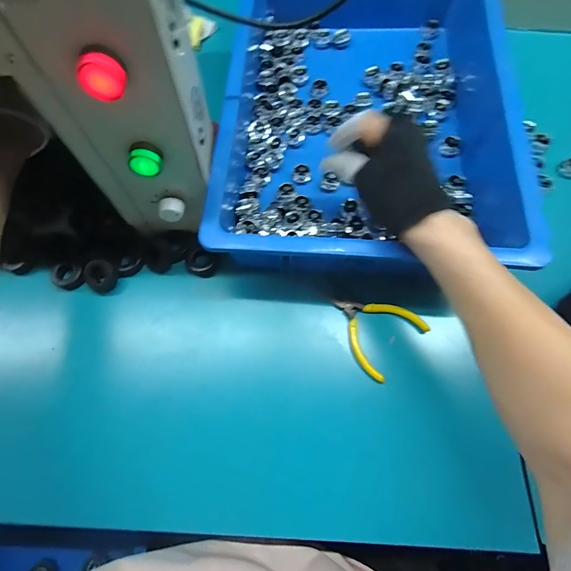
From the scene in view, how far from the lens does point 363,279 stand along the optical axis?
38.7 cm

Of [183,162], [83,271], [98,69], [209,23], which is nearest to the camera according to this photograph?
[98,69]

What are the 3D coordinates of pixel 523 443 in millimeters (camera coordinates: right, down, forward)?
(175, 117, 264)

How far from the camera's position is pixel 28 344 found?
38.6cm

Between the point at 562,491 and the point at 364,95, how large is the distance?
0.461m

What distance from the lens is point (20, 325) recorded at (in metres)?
0.375

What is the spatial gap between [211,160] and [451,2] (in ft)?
1.400

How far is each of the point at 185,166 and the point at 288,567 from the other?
0.396m

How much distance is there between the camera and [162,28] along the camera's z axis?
0.680ft

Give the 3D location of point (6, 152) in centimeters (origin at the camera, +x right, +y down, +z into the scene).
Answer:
(-26.5, -12.6, 29.9)

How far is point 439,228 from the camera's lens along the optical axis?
0.266 m

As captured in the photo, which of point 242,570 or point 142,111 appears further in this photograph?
point 242,570

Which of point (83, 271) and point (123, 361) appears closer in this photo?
point (83, 271)

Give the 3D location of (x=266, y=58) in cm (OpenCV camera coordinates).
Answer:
(-3.2, -33.3, 49.6)

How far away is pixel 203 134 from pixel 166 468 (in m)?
0.476

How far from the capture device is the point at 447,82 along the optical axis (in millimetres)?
477

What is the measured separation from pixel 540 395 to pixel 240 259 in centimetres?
28.2

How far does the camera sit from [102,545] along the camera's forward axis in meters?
0.301

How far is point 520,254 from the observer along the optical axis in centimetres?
31.5

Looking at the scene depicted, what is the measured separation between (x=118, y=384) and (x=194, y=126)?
1.257ft

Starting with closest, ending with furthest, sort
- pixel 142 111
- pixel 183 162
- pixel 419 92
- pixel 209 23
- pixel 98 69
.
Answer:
pixel 98 69 → pixel 142 111 → pixel 183 162 → pixel 419 92 → pixel 209 23

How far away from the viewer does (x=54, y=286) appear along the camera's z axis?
38.9cm

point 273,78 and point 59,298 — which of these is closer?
point 59,298
